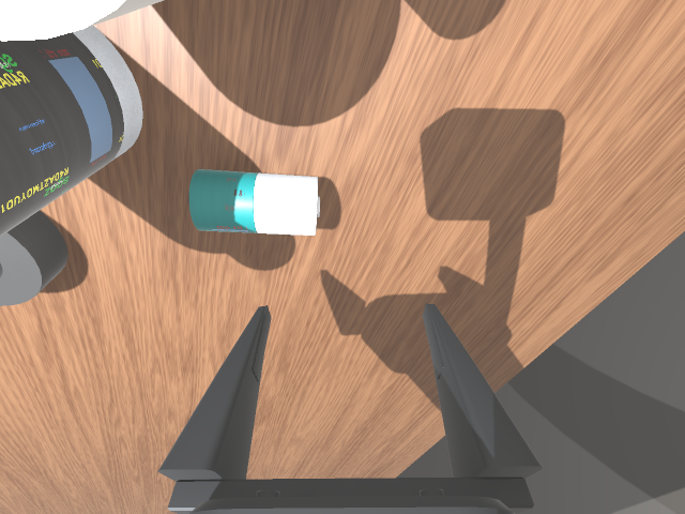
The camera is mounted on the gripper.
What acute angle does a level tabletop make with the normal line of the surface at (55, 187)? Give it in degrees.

1°

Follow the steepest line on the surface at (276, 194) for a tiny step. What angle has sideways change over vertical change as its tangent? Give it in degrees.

43°

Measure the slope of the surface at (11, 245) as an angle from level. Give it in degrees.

0°

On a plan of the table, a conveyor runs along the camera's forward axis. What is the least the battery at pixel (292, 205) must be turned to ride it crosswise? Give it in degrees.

6°

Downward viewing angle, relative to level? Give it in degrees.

52°

